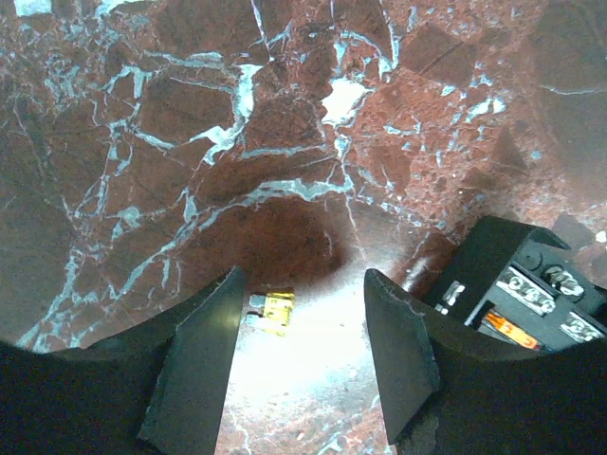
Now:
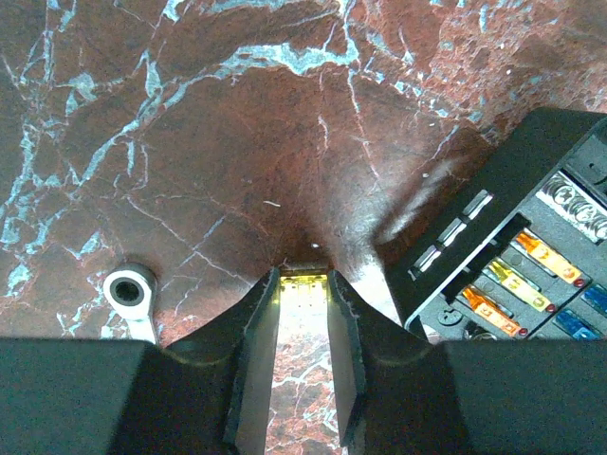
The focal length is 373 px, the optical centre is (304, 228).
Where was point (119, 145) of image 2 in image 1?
[157, 262]
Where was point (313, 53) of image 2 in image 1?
[319, 185]
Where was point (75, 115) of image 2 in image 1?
[119, 239]
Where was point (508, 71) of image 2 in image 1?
[460, 192]
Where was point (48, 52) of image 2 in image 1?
[103, 191]
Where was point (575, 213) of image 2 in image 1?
[524, 295]
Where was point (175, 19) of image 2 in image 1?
[212, 164]
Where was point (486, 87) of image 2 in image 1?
[446, 203]
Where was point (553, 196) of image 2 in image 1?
[507, 284]
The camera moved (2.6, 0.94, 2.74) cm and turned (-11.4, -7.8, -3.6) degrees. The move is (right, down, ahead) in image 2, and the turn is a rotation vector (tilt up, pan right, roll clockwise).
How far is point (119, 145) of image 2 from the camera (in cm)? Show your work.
Same point in image 1: (157, 262)
Lens distortion: small
Without the rotation = (157, 262) rotated by (11.4, 7.8, 3.6) degrees = (213, 180)
Shift in x = 213 - 119 = 94 px
Pixels from centre = 213 - 304 = -91 px
Depth = (focal length * move right - pixels from centre * move ahead) / shift = (373 * 2.6 - (-91) * 2.74) / 94 = (969.8 - (-249.34)) / 94 = 1219.14 / 94 = 13.0 cm
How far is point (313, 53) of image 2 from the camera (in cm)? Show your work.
Same point in image 1: (319, 185)
Lens distortion: small
Without the rotation = (319, 185) rotated by (11.4, 7.8, 3.6) degrees = (378, 108)
Shift in x = 378 - 313 = 65 px
Pixels from centre = 378 - 304 = 74 px
Depth = (focal length * move right - pixels from centre * move ahead) / shift = (373 * 2.6 - 74 * 2.74) / 65 = (969.8 - 202.76) / 65 = 767.04 / 65 = 11.8 cm
